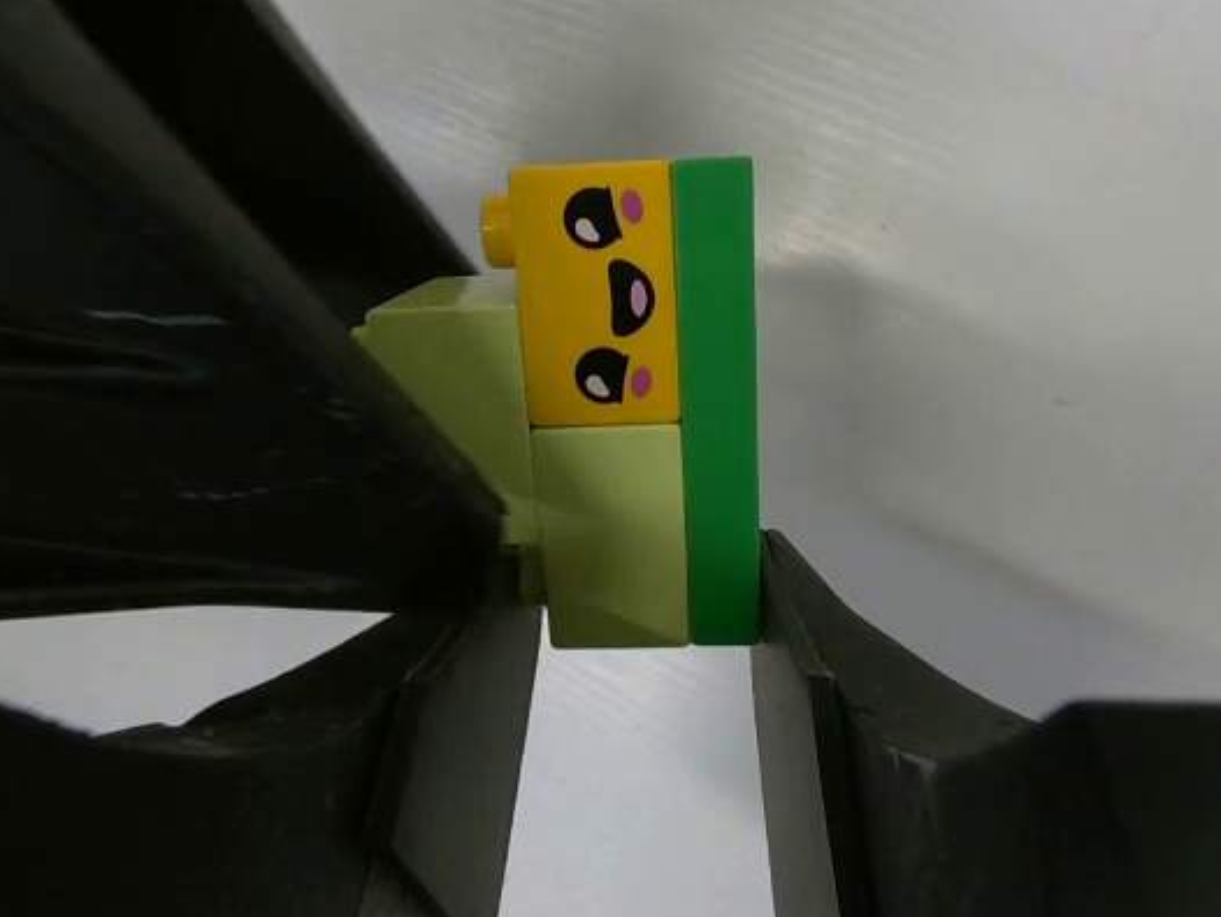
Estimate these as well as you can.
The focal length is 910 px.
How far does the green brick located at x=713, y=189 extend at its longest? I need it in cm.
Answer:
6.3
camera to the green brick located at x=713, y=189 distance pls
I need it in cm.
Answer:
10.6
